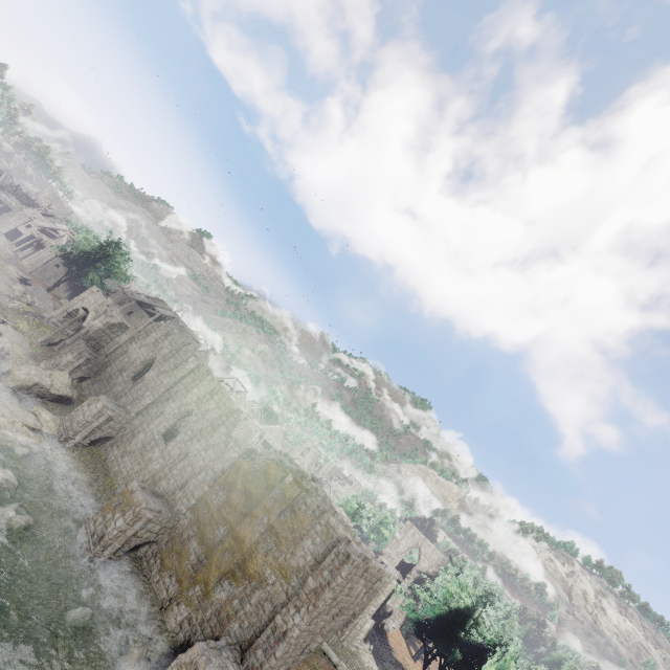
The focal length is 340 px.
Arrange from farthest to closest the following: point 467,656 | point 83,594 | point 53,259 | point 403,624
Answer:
1. point 53,259
2. point 403,624
3. point 467,656
4. point 83,594

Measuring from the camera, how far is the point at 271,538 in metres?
18.8

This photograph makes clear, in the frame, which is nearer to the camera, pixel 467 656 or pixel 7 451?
pixel 7 451

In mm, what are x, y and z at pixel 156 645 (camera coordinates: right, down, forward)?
(-8592, 14941, 16125)

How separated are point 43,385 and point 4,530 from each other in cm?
1305

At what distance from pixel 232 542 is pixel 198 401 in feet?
36.7

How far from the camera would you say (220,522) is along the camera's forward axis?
20.0 m

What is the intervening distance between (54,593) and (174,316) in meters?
40.1

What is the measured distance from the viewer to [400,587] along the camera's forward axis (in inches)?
1173

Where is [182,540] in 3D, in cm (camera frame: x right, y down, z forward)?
(-912, 1231, 2005)

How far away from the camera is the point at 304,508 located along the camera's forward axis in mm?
19500

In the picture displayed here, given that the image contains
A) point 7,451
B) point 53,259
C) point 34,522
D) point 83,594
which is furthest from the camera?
point 53,259

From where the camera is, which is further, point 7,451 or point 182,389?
point 182,389

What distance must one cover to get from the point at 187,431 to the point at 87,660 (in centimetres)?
1279

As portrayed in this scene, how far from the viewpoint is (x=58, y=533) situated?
1780 centimetres

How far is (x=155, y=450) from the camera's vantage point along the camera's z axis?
24625 millimetres

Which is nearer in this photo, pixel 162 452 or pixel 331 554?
pixel 331 554

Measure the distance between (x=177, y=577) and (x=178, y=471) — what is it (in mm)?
6294

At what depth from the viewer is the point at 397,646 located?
3644 cm

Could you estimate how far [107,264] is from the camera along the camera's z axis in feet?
176

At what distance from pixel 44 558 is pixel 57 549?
82 centimetres

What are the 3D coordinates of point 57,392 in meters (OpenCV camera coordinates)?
(-21.86, 4.49, 26.34)

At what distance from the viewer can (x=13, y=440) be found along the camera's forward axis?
2075 cm
